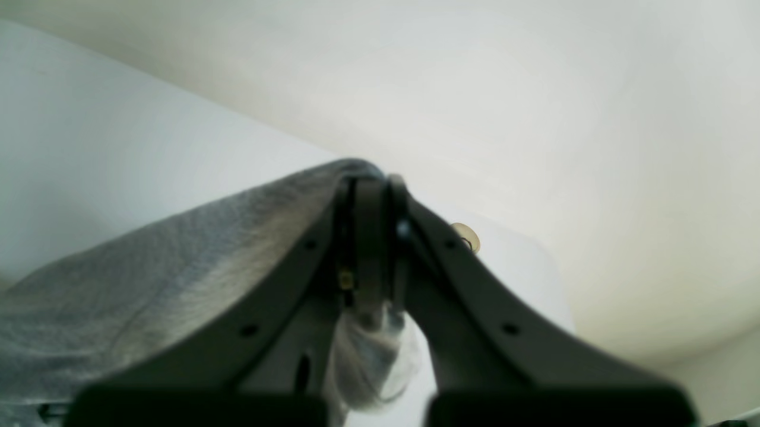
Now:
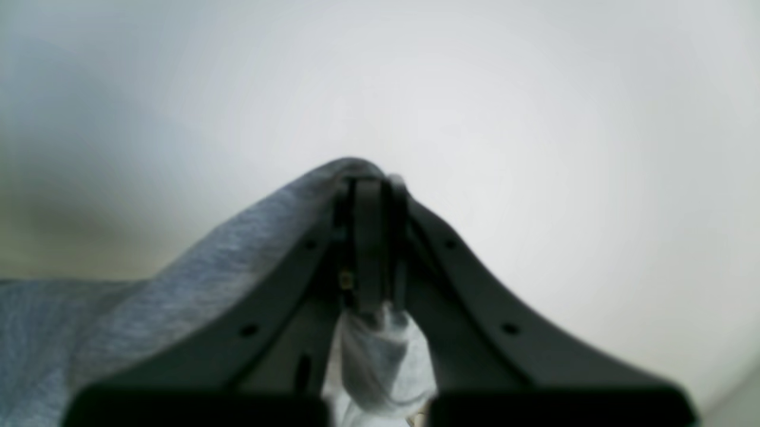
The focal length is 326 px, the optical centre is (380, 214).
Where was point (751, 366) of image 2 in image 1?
[755, 312]
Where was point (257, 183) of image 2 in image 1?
out of view
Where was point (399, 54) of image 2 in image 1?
out of view
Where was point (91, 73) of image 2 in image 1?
out of view
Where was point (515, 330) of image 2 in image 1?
on the gripper
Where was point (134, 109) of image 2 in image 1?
out of view
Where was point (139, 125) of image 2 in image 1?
out of view
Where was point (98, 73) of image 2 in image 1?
out of view
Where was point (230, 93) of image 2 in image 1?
out of view
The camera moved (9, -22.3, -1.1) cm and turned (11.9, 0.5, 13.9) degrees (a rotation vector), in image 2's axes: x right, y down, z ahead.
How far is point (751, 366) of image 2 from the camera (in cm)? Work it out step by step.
In image 1: (755, 312)
Lens distortion: too large to triangulate
Depth by eye ≈ 86.8 cm
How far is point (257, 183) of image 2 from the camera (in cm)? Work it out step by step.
In image 1: out of view, so can't triangulate
Depth by eye ≈ 51.7 cm
